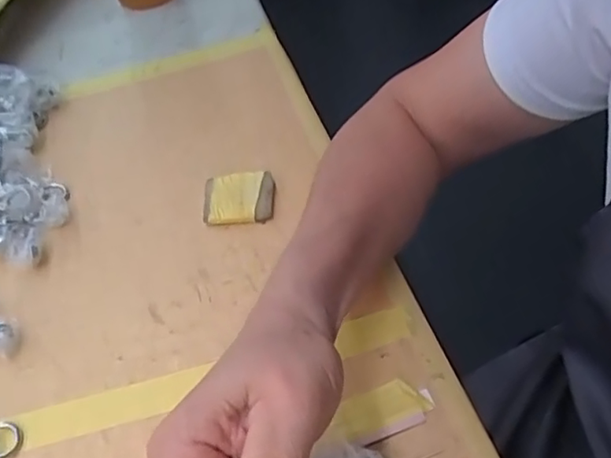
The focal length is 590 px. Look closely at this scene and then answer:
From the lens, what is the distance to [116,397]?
0.355 metres

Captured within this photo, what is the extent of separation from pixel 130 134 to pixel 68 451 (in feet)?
0.858

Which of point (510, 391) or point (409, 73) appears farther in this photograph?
point (510, 391)

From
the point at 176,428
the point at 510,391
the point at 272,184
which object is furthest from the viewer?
the point at 510,391

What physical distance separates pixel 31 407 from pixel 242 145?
25.2cm

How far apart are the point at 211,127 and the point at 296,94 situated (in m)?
0.093

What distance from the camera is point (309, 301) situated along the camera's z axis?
0.277m

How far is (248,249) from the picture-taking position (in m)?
0.421

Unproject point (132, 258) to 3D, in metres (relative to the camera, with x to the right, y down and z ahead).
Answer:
(-0.127, 0.022, 0.430)

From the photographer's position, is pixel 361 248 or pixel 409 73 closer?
pixel 361 248

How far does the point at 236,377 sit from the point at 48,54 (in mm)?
508

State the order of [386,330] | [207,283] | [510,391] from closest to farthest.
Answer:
[386,330], [207,283], [510,391]

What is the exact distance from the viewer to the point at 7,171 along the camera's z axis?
47.0cm

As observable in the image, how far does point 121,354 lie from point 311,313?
163mm

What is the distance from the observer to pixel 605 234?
1.054ft

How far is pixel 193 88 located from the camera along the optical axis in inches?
21.27

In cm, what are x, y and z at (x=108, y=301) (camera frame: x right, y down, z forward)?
(-13.7, 5.0, 40.6)

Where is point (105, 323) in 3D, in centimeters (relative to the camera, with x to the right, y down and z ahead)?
(-13.5, 6.4, 39.4)

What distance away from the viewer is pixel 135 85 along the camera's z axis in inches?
21.57

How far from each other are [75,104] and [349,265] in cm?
35.2

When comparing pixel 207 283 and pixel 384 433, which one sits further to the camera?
pixel 207 283

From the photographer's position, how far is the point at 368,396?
0.339 m

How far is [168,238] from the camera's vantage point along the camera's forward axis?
43.6 centimetres
